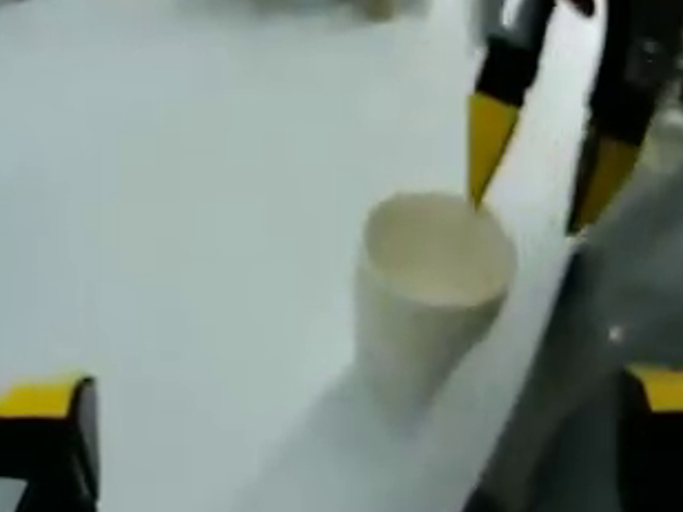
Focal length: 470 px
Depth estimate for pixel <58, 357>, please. 261 millimeters
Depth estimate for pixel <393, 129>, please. 486 millimeters
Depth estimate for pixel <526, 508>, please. 222 millimeters
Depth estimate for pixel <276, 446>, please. 246 millimeters
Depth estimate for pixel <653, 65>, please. 148 millimeters
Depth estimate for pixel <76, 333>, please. 276 millimeters
